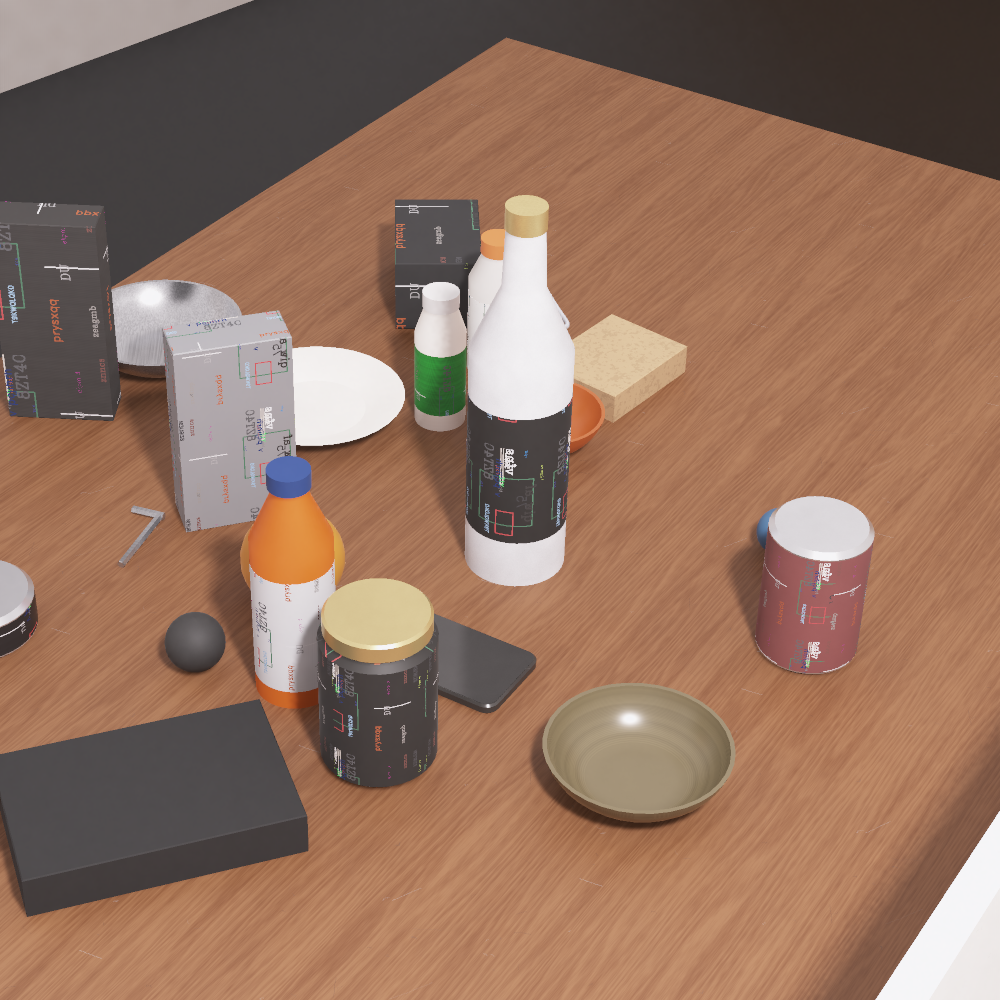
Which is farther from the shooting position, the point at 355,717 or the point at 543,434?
the point at 543,434

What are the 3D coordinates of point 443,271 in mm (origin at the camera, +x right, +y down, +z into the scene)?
(-49, -198, 1910)

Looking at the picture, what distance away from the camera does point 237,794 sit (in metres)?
1.42

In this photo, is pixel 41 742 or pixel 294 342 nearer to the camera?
pixel 41 742

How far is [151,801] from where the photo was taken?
141.0 cm

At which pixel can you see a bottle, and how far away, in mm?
(289, 584), 1469 mm

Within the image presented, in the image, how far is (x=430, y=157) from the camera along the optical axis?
220.9 centimetres

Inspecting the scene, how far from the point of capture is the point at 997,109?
443.1 cm

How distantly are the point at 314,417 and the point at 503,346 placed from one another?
1.059 feet

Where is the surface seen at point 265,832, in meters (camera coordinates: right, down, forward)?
(-0.149, 0.211, 1.399)

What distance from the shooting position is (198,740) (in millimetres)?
1457

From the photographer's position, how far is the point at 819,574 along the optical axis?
1519mm

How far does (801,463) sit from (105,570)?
564 millimetres

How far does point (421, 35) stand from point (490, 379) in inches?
127.15

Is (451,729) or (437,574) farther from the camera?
(437,574)

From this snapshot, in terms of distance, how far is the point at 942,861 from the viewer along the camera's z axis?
142.9 centimetres

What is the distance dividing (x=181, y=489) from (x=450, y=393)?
0.25 metres

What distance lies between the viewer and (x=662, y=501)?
1.74 m
